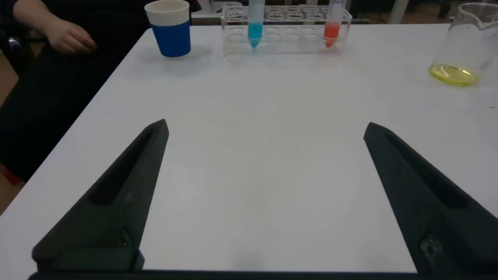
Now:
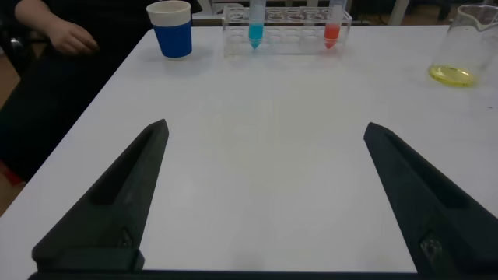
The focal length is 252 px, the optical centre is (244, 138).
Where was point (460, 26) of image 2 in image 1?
[461, 25]
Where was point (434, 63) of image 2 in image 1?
[435, 62]
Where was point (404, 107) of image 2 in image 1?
[404, 107]
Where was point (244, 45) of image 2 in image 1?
[244, 44]
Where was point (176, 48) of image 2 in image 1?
[174, 47]
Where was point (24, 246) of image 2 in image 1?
[22, 248]
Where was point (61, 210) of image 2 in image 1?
[59, 211]
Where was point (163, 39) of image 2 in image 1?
[161, 38]
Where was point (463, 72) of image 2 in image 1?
[464, 71]
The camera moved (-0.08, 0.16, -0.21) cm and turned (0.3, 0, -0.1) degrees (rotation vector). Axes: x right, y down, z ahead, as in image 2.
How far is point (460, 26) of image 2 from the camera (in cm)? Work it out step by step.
In image 1: (461, 25)
Lens distortion: small
Corrected for the turn = (461, 25) rotated by (-0.3, 0, 0.1) degrees = (461, 27)
Parallax in x = 461 - 460 = 1 px, too small to triangulate
Depth by eye: about 37.5 cm
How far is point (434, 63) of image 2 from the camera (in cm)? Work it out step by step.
In image 1: (435, 62)
Lens distortion: small
Corrected for the turn = (435, 62) rotated by (-0.3, 0, 0.1) degrees = (435, 64)
Parallax in x = 435 - 434 = 1 px, too small to triangulate
Depth by eye: about 42.9 cm
